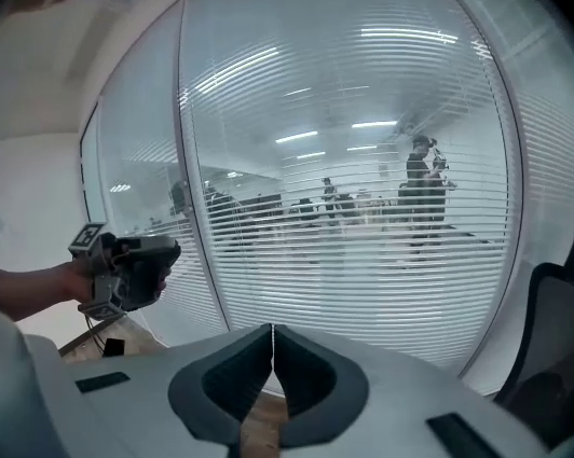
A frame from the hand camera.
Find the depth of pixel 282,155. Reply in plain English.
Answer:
Pixel 282,155 lies at roughly 16.3 inches from the camera.
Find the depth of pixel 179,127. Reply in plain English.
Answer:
Pixel 179,127 lies at roughly 18.6 inches from the camera.
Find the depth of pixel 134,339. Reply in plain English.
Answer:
Pixel 134,339 lies at roughly 36.2 inches from the camera.
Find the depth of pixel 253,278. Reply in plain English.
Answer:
Pixel 253,278 lies at roughly 20.4 inches from the camera.
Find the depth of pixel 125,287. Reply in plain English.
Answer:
Pixel 125,287 lies at roughly 6.0 inches from the camera.
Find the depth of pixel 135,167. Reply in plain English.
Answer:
Pixel 135,167 lies at roughly 23.3 inches from the camera.
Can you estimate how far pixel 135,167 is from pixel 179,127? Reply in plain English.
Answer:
The actual distance between pixel 179,127 and pixel 135,167 is close to 15.0 inches.
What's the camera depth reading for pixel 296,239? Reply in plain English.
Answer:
From the lens, pixel 296,239 is about 17.7 inches away.
